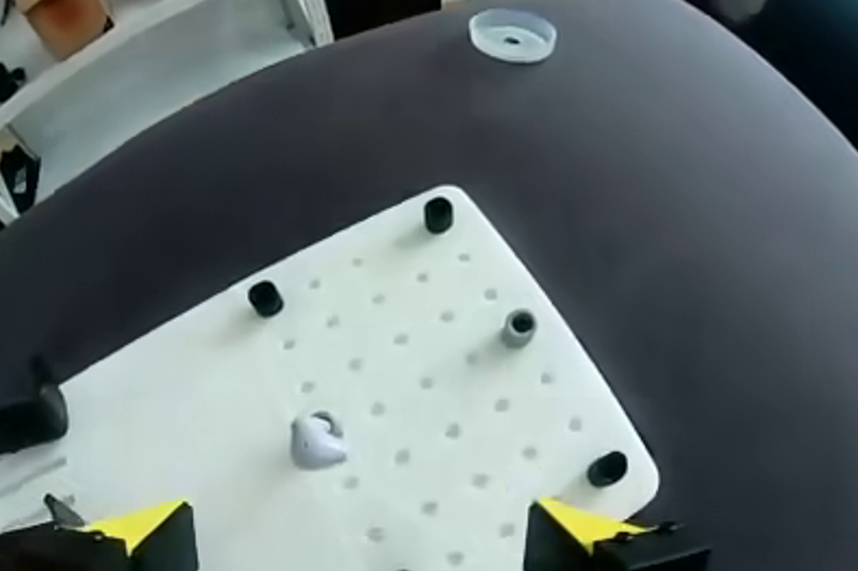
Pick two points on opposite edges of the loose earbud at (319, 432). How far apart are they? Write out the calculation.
Actual span: about 1.6 cm
Edge pixels: (319, 413), (319, 467)
Span in pixels = 467 - 413 = 54 px
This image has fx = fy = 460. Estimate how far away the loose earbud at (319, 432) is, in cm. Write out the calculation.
Depth = focal length * actual span / span in pixels = 460 * 1.6 / 54 = 13.6 cm
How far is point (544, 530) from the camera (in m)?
0.099
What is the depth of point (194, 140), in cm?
25.9
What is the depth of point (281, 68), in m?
0.280
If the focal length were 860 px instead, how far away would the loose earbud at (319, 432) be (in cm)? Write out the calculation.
Depth = focal length * actual span / span in pixels = 860 * 1.6 / 54 = 25.5 cm
